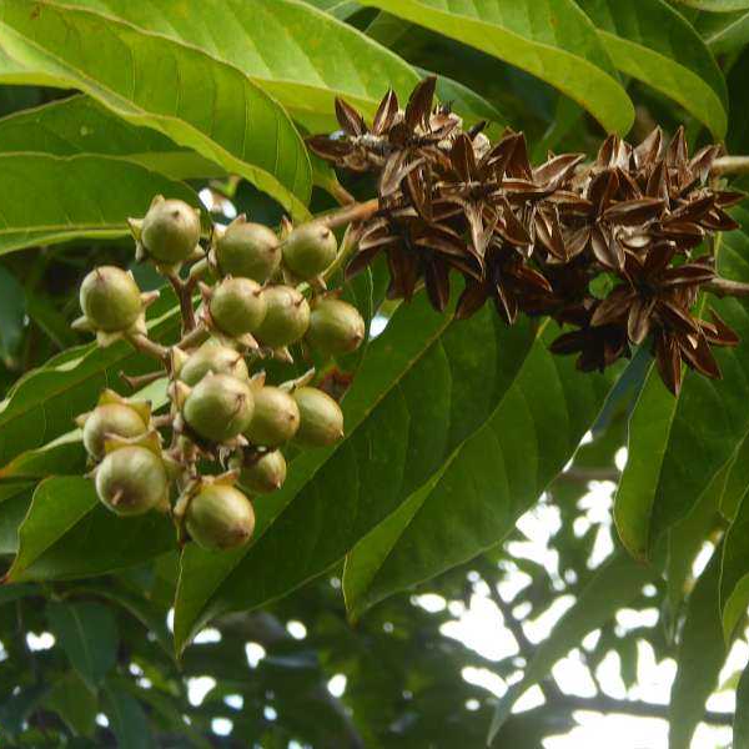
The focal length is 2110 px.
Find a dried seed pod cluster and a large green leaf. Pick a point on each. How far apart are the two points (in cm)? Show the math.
Dried seed pod cluster: at (543, 231), depth ≈ 54.4 cm
Large green leaf: at (367, 463), depth ≈ 61.7 cm
Difference across the image ≈ 7.8 cm
Depth difference = 61.7 - 54.4 = 7.3 cm
Total distance = √(difference across the image² + depth difference²) = √(7.8² + 7.3²) = 10.7 cm
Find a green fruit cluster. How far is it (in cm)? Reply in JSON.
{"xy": [216, 371], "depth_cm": 48.7}
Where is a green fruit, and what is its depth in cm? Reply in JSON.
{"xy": [131, 481], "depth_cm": 47.9}
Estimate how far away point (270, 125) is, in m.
0.561
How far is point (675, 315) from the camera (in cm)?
55.8
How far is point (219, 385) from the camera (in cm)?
47.7
